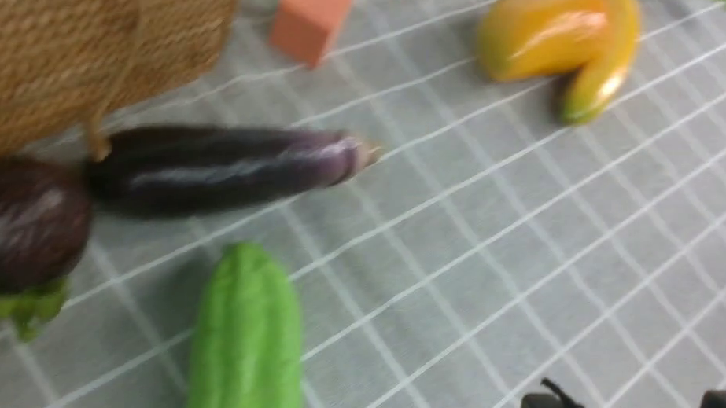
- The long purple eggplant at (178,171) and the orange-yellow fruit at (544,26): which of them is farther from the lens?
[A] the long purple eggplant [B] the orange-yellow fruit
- [B] the orange-yellow fruit
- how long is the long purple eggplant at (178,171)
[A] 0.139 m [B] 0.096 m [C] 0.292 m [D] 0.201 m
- [A] 0.139 m
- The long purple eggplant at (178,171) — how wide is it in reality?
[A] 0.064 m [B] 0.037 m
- [B] 0.037 m
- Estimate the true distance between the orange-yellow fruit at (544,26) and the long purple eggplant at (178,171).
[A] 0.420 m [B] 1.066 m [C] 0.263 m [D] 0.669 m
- [C] 0.263 m
